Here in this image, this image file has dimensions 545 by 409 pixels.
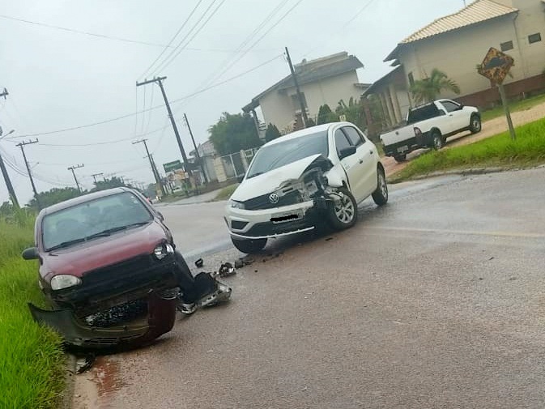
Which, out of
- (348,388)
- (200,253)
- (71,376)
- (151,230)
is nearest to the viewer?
(348,388)

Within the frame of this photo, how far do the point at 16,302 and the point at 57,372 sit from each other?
320 centimetres

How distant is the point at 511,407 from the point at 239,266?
23.2ft

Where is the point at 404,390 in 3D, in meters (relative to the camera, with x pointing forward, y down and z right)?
(4.08, 1.23, 0.87)

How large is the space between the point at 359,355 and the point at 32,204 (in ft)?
268

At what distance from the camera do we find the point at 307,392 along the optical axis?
4.46m

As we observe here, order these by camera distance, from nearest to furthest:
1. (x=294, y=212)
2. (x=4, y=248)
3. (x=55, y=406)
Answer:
(x=55, y=406) → (x=294, y=212) → (x=4, y=248)

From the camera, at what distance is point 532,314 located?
485 cm

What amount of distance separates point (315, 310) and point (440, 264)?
1.62 m

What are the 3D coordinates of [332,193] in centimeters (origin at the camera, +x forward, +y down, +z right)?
(1059, -18, 102)

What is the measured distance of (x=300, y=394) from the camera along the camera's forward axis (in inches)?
176

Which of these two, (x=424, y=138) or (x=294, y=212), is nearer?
(x=294, y=212)

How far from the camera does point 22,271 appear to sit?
11.2 metres

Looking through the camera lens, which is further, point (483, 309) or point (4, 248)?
point (4, 248)

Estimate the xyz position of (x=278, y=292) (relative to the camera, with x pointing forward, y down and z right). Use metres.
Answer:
(7.76, 1.10, 0.07)

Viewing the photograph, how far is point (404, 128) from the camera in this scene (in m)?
23.7

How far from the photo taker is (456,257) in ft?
23.4

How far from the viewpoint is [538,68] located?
35.2 metres

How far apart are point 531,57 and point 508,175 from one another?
1023 inches

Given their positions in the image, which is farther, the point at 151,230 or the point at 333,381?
the point at 151,230

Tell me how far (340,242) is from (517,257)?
3781 mm

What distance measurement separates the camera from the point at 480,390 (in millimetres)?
3801

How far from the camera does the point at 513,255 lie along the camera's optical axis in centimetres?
662
